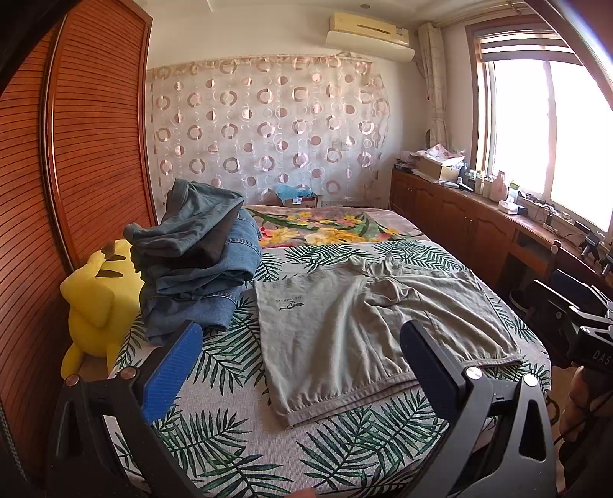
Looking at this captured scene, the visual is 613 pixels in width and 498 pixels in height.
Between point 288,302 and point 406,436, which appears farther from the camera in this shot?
point 288,302

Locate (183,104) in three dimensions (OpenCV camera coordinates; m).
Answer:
(-1.014, -1.328, 1.533)

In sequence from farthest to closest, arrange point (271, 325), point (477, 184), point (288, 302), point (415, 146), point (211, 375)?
point (415, 146), point (477, 184), point (288, 302), point (271, 325), point (211, 375)

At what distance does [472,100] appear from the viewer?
49.32 inches

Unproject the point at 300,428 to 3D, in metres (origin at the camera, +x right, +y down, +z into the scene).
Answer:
(-0.001, 0.165, 0.190)

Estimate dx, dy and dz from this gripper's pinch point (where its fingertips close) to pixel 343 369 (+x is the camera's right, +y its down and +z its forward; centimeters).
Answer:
(4.7, 9.2, 11.8)

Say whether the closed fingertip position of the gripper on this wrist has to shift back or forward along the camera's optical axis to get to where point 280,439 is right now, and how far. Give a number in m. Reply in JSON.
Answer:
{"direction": "forward", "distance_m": 0.048}

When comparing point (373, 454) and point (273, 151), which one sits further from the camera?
point (273, 151)

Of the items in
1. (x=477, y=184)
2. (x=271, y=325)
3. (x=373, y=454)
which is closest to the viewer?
(x=373, y=454)

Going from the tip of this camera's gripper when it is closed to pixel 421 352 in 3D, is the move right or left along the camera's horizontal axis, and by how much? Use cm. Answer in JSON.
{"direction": "right", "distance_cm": 4.9}

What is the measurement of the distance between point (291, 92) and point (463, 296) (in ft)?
6.64

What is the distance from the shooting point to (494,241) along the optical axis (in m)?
1.08

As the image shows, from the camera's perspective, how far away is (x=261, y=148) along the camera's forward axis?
6.154 ft

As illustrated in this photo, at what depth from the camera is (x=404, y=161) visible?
1976 millimetres

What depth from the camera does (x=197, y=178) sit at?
1.88m

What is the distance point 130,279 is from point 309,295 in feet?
1.65

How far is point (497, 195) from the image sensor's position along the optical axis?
1.20m

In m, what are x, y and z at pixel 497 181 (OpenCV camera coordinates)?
(1.367, -0.542, 1.173)

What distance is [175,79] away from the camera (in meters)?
1.39

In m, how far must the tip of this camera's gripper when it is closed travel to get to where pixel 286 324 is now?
0.20

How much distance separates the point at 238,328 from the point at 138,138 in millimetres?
1189

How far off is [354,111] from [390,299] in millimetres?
2039

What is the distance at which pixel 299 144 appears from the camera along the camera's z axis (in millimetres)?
1916

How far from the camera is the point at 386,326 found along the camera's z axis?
11.84 inches

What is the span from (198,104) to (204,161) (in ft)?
1.76

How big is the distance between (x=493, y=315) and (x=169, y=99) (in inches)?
94.52
